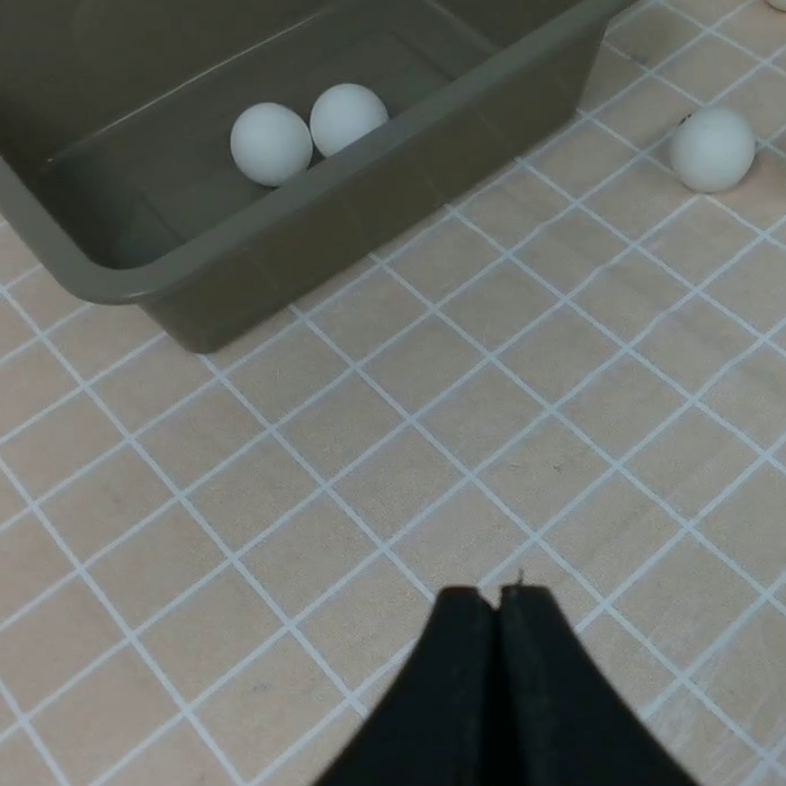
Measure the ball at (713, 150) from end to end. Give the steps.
True size ~ 3.9 cm
Endpoints: (683, 121), (741, 178)
Apparent size = sqrt((741 - 683)**2 + (178 - 121)**2) = 81 px
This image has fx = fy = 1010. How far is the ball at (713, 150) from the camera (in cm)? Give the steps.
Depth = focal length * true size / apparent size = 1010 * 3.9 / 81 = 48.6 cm
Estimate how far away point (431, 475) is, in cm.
42.6
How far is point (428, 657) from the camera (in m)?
0.096
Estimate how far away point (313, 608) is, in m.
0.398
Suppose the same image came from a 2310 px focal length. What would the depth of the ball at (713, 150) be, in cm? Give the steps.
Depth = focal length * true size / apparent size = 2310 * 3.9 / 81 = 111.2 cm
